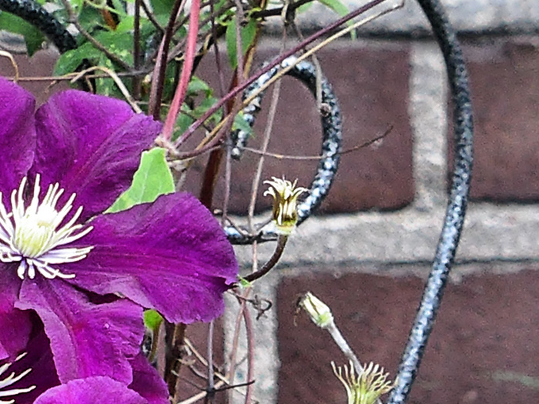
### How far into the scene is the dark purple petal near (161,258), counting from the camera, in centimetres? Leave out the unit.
52.7

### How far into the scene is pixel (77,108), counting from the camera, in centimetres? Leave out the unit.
54.1

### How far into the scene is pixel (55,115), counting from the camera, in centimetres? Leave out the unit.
54.1

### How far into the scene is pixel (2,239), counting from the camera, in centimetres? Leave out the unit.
52.7

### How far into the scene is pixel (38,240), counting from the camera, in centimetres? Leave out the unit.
52.4

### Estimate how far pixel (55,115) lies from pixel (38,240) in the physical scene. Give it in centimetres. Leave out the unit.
4.8

